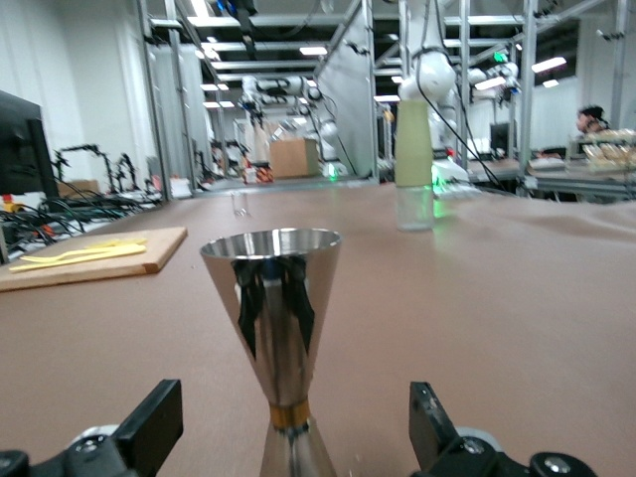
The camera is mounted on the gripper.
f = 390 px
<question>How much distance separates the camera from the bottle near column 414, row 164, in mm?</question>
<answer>685 mm.</answer>
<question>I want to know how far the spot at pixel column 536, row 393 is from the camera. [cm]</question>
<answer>22.5 cm.</answer>
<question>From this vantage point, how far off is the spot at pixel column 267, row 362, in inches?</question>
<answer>5.0 in.</answer>
